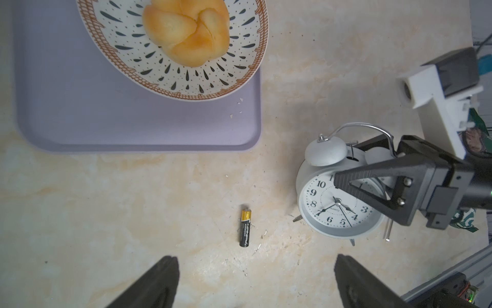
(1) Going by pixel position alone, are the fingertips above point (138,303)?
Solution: yes
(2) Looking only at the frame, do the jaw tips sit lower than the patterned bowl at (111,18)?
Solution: yes
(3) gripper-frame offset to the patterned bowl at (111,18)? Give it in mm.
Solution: left 151, up 134, forward 171
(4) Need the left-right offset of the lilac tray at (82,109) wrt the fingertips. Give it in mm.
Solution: left 188
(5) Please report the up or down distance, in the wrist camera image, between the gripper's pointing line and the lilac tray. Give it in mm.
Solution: up 50
